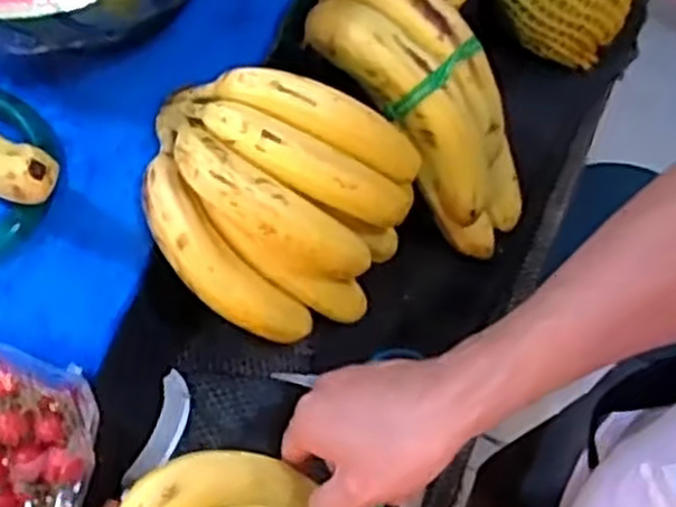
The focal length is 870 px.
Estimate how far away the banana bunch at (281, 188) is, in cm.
58.6
